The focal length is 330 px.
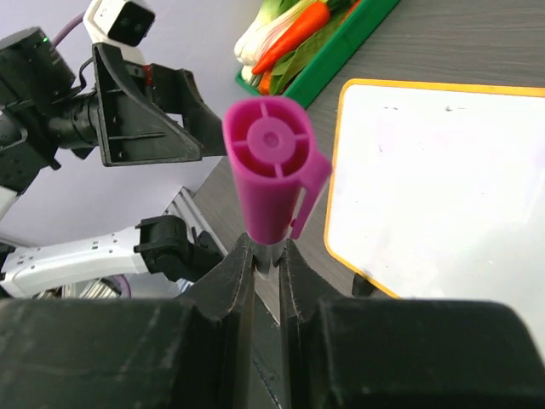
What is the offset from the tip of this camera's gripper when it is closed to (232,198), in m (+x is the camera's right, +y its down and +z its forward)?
(-0.081, -0.030, 0.524)

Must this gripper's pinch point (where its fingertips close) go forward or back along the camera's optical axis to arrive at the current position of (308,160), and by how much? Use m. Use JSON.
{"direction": "back", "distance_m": 0.089}

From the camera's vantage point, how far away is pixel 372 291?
14.95 inches

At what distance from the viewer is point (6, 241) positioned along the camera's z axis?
721 mm

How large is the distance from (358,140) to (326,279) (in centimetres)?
18.9

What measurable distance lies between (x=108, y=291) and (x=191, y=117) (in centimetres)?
50.1

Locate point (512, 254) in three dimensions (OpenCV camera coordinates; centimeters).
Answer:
(17.5, 3.7, 24.3)

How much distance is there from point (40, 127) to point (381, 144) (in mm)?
351

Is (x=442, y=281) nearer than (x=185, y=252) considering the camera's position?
Yes

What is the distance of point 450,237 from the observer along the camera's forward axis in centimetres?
28.3

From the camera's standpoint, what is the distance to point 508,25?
1.385 feet

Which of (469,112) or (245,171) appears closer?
(245,171)

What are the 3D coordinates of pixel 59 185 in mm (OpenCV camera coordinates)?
(-466, -41, 717)

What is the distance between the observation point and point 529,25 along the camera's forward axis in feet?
1.326

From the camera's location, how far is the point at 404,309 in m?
0.034

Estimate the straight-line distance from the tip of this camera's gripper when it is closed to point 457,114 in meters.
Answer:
0.205

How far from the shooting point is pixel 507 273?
248mm

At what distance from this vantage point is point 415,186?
304mm

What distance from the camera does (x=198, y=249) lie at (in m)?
0.560

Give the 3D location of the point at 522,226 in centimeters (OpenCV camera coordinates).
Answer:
(17.7, 1.6, 23.4)

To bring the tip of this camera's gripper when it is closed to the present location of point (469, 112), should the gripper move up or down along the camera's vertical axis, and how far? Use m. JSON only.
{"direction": "up", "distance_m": 0.088}

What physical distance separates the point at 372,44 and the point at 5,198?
0.595 m

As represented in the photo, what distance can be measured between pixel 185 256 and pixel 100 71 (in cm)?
30.9

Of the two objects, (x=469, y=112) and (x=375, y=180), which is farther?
(x=375, y=180)

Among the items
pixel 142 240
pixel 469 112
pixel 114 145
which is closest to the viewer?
pixel 469 112

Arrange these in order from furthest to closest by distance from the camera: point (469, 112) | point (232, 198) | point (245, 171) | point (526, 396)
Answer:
point (232, 198) > point (469, 112) > point (245, 171) > point (526, 396)
